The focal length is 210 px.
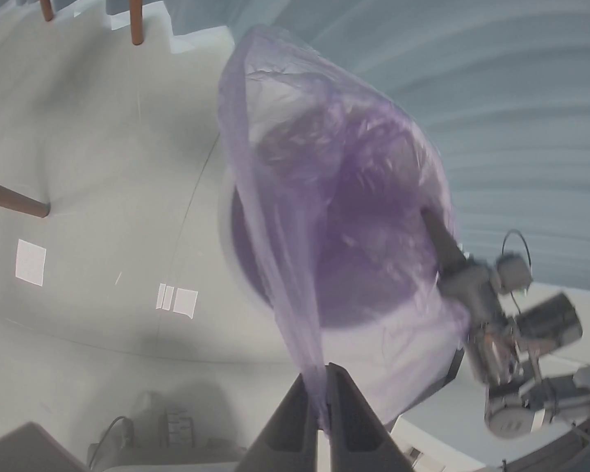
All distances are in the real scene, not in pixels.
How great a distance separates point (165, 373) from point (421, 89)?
2.967 ft

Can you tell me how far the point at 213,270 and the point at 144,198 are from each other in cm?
21.6

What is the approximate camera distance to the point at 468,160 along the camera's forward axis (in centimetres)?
48.8

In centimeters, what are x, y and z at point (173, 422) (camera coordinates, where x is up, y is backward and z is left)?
(-39.8, -32.9, 28.4)

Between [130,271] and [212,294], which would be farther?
[212,294]

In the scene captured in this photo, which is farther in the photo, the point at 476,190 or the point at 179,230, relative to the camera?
the point at 476,190

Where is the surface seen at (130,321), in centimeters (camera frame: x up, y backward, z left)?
(-17.2, -37.1, 36.0)

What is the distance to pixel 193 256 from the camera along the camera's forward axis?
0.447m

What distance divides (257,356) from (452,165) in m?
0.813

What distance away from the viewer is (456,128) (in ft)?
1.472

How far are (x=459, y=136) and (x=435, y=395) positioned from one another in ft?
5.310

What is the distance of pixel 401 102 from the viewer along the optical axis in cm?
45.9

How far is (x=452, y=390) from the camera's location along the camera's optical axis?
42.01 inches

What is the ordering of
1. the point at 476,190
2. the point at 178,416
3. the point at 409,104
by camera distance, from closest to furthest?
1. the point at 178,416
2. the point at 409,104
3. the point at 476,190

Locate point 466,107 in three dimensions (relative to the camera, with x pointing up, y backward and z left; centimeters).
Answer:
(29.0, -33.2, -35.7)

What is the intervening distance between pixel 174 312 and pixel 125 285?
12.2 cm

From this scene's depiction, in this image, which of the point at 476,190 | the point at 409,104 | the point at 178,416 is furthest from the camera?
the point at 476,190

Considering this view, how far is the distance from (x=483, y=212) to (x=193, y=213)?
3.476 ft

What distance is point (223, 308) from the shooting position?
1.570 feet

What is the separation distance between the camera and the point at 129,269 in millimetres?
378

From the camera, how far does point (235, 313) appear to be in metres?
0.492

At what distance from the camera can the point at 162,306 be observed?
409mm

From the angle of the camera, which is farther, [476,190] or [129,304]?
[476,190]
